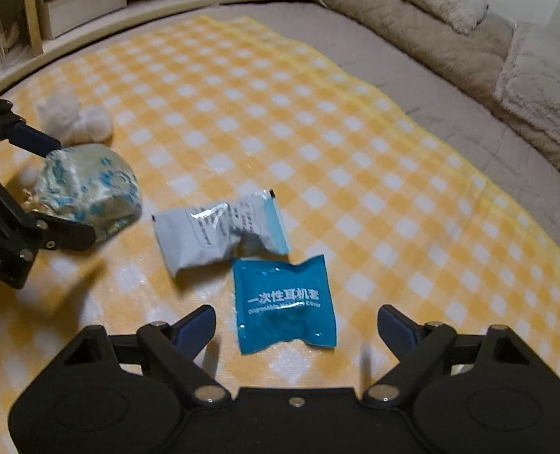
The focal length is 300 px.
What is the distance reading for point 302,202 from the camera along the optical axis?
0.829ft

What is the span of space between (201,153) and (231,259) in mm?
111

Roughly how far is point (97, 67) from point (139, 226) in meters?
0.286

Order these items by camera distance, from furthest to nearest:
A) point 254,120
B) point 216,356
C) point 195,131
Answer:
point 254,120 → point 195,131 → point 216,356

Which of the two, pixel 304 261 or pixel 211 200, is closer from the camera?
pixel 304 261

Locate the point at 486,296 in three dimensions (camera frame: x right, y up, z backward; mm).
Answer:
(186, -63, -216)

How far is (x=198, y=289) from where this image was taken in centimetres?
19.5

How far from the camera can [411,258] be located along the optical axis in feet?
0.765

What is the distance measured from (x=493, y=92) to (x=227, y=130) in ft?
1.737

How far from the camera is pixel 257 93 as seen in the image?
327 millimetres

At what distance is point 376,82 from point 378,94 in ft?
0.185

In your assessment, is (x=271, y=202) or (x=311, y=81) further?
(x=311, y=81)

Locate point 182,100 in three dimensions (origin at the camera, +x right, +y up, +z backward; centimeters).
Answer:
(-11.1, 14.1, -29.7)

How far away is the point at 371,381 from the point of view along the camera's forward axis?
0.560ft

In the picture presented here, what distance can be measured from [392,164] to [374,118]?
77 millimetres

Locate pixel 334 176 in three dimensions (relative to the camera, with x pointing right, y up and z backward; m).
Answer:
(0.051, 0.048, -0.275)

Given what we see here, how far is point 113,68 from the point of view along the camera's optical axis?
0.315 metres

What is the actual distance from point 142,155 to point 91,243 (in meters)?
0.108

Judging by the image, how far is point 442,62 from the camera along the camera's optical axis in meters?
0.477

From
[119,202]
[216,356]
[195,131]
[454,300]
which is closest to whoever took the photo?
[216,356]

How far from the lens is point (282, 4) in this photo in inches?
22.30

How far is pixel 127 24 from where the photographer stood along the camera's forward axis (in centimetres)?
38.1

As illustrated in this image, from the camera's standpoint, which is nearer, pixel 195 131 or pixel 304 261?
pixel 304 261
